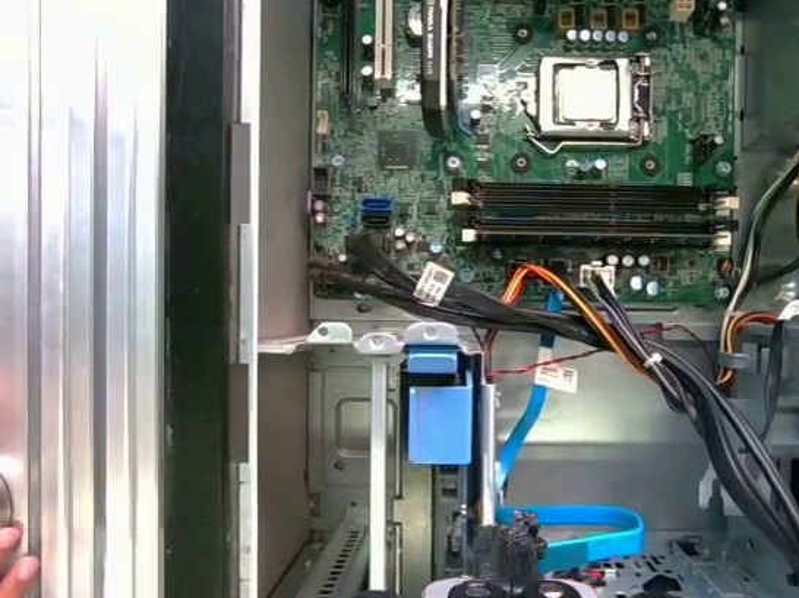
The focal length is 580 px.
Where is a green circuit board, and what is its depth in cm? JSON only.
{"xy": [375, 149], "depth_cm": 33.3}
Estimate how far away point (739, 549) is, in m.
0.328
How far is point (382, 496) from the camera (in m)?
0.199
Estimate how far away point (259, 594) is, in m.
0.190
